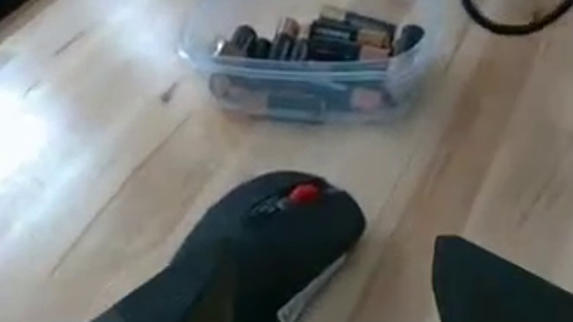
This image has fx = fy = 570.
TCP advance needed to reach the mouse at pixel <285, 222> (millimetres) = 125
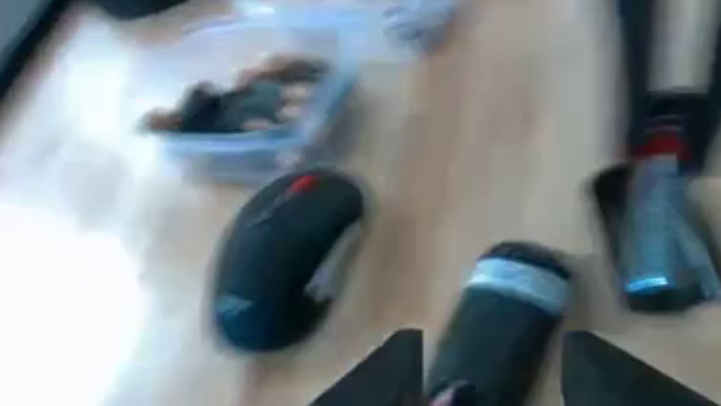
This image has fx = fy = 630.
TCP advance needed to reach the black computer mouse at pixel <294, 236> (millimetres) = 184
